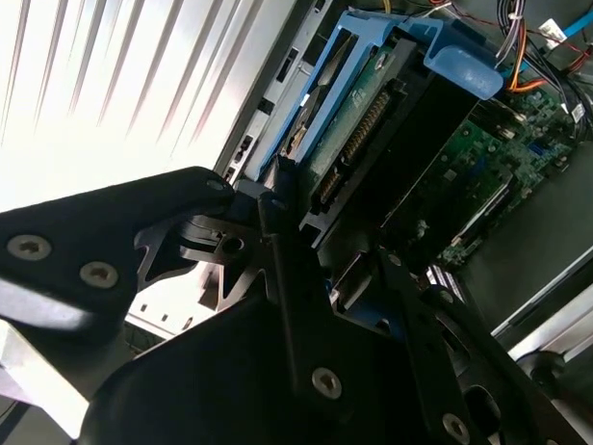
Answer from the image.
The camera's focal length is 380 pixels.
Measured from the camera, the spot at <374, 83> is 12cm away.
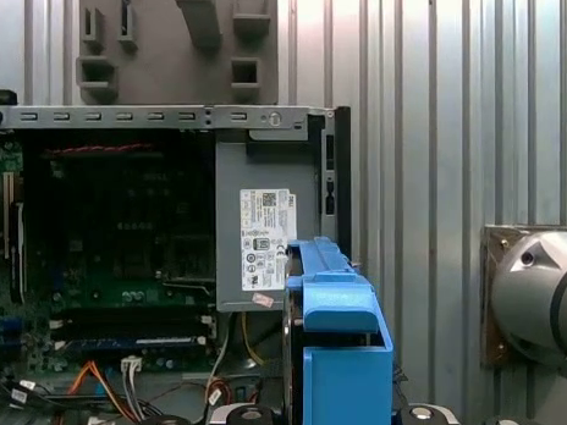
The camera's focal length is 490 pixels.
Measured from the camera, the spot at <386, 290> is 55cm away.
